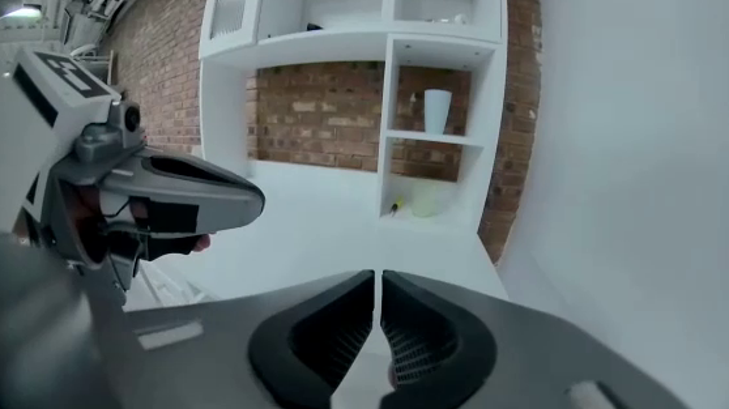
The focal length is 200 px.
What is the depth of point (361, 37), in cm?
46.5
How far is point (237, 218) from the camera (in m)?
0.121
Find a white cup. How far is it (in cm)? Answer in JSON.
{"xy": [437, 110], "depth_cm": 53.8}
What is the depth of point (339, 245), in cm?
44.6
